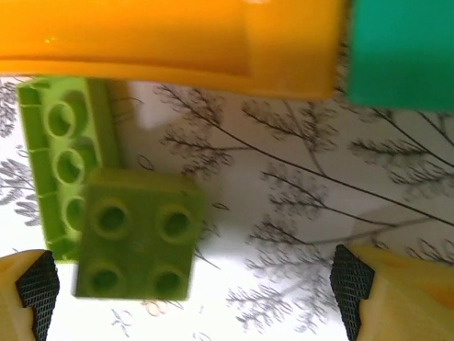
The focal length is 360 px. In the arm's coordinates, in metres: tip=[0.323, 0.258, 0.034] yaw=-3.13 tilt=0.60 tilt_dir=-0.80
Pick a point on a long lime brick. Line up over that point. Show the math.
Long lime brick: pixel (64, 164)
Spot straight below the gripper: (196, 262)
Error right in the picture ≈ -0.053 m
Error up in the picture ≈ 0.023 m
Picture right, in the arm's axes = (cos(yaw), sin(yaw)) = (cos(-3.13), sin(-3.13)) = (-1.000, -0.012)
Picture up, in the arm's axes = (-sin(yaw), cos(yaw)) = (0.012, -1.000)
Move = error right × picture right + error up × picture up = -0.053 × (-1.000, -0.012) + 0.023 × (0.012, -1.000) = (0.053, -0.022) m
New position = tip + move = (0.323, 0.258) + (0.053, -0.022) = (0.376, 0.236) m
Distance to move = √(0.053² + (-0.022)²) = 0.057 m
Lined up to begin with (within 0.02 m)? 0.057 ≥ 0.02, so no
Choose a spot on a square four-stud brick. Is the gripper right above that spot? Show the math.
Square four-stud brick: pixel (136, 233)
Spot straight below the gripper: (196, 262)
Error right in the picture ≈ -0.014 m
Error up in the picture ≈ 0.008 m
Picture right, in the arm's axes = (cos(yaw), sin(yaw)) = (cos(-3.13), sin(-3.13)) = (-1.000, -0.012)
Picture up, in the arm's axes = (-sin(yaw), cos(yaw)) = (0.012, -1.000)
Move = error right × picture right + error up × picture up = -0.014 × (-1.000, -0.012) + 0.008 × (0.012, -1.000) = (0.014, -0.008) m
New position = tip + move = (0.323, 0.258) + (0.014, -0.008) = (0.337, 0.250) m
Distance to move = √(0.014² + (-0.008)²) = 0.016 m
Lined up (within 0.02 m)? 0.016 < 0.02, so yes
